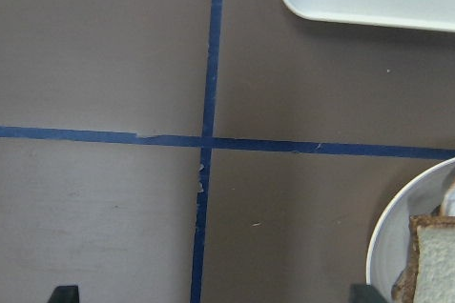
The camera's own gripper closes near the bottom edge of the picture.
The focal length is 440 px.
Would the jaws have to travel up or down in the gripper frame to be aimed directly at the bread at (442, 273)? down
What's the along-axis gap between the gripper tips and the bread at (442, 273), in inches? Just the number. 8.6
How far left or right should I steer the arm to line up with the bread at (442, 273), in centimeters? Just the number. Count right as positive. 21.9
